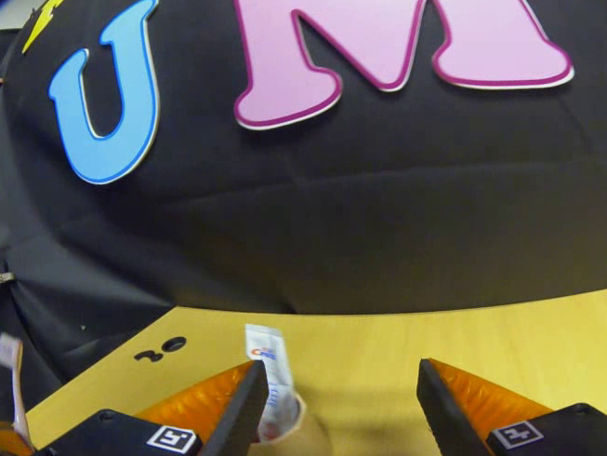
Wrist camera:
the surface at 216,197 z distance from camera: 15.1 inches
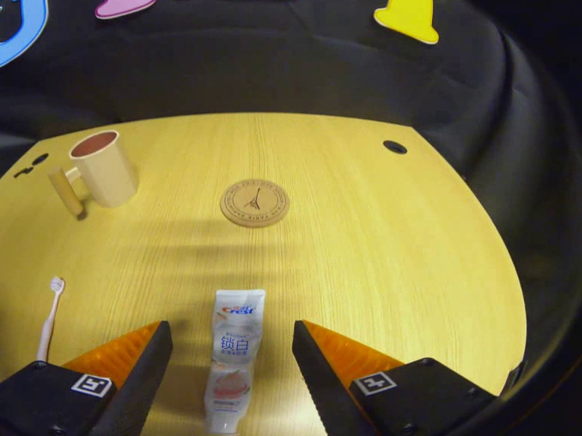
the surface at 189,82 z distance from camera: 15.9 inches
